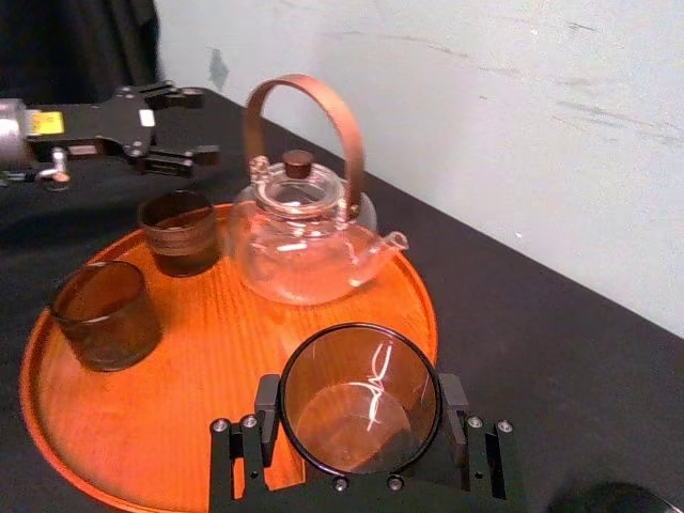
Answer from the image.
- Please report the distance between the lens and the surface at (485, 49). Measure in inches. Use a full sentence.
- From the lens, the surface at (485, 49) is about 16.0 in away.
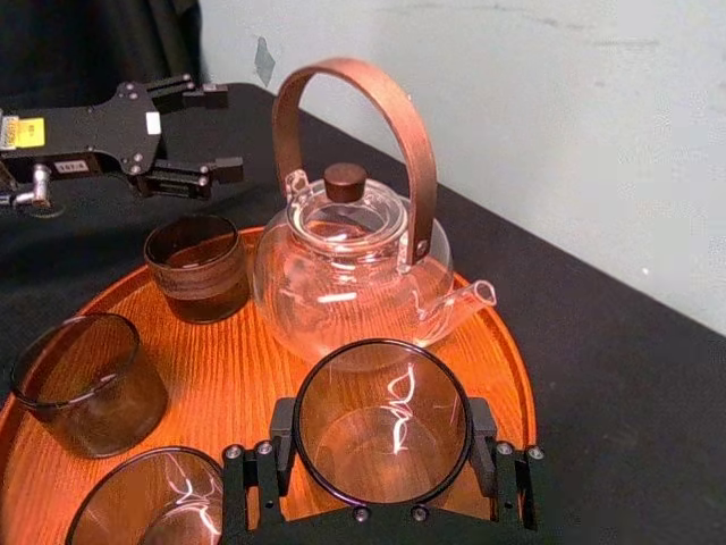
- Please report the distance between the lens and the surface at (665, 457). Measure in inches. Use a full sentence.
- From the lens, the surface at (665, 457) is about 10.3 in away.
